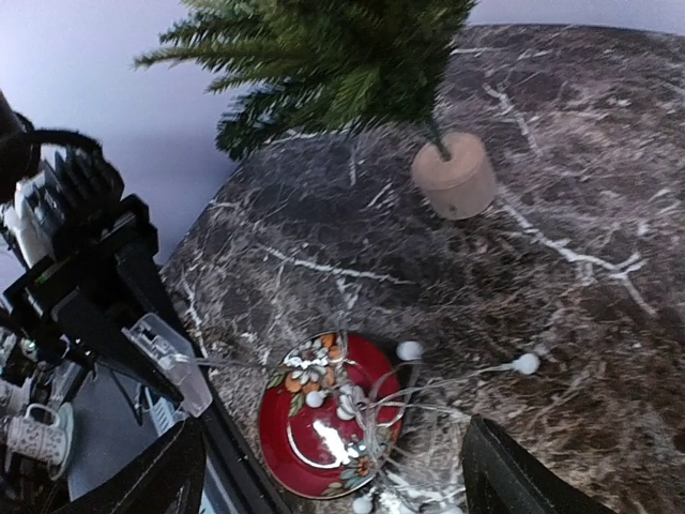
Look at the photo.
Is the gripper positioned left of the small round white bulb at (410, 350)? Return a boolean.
true
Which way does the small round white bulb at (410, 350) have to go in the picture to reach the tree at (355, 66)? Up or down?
up
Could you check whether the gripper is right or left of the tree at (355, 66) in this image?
left
